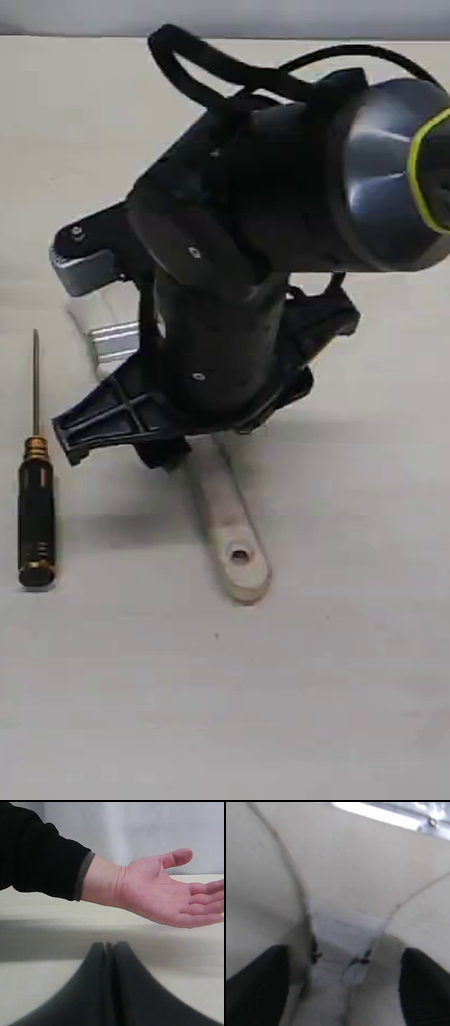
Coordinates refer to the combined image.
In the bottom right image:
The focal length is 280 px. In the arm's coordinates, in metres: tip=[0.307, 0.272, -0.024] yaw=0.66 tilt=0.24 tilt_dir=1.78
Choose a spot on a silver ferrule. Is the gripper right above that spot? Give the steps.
Silver ferrule: at (418, 818)
Going straight down, the gripper lands at: (342, 967)
Gap right in the picture ≈ 0.030 m
Gap up in the picture ≈ 0.064 m
Picture right, in the arm's axes = (cos(yaw), sin(yaw)) = (cos(0.66), sin(0.66)) = (0.790, 0.613)
Picture up, in the arm's axes = (-sin(yaw), cos(yaw)) = (-0.613, 0.790)
Move = gap right × picture right + gap up × picture up = 0.030 × (0.790, 0.613) + 0.064 × (-0.613, 0.790) = (-0.016, 0.069) m
Target = tip + move = (0.307, 0.272) + (-0.016, 0.069) = (0.291, 0.341) m
Length of the move = √((-0.016)² + 0.069²) = 0.071 m
Lined up (within 0.02 m)? 0.071 ≥ 0.02, so no
